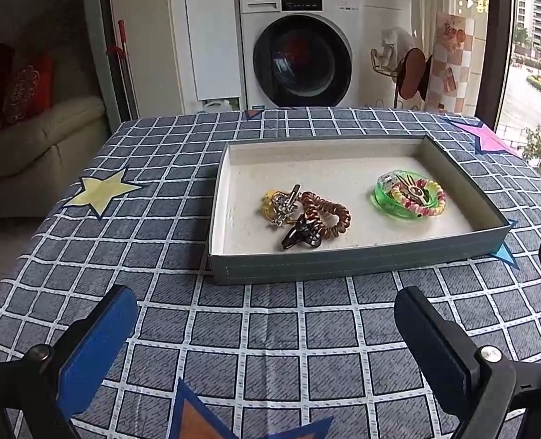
The spot at pixel column 190, row 357 appears at a camera distance of 20 cm.
In this photo, of the spot at pixel column 315, row 257 and the spot at pixel column 274, row 105, the one closer to the camera is the spot at pixel column 315, row 257.
In this image, the depth of the spot at pixel column 397, row 275 is roughly 26 cm.
The distance from the camera to the spot at pixel column 231, row 83 comes out to 147 cm.
The depth of the spot at pixel column 116, row 195 is 37 cm.
The 3D distance between the spot at pixel column 190, row 357 and the spot at pixel column 116, row 195 comes to 26 cm.
A straight line from the spot at pixel column 119, row 302 to the spot at pixel column 274, row 105 would be 154 cm long.
Measured point to point, the spot at pixel column 397, row 275 and the spot at pixel column 231, row 83 are 146 cm apart.
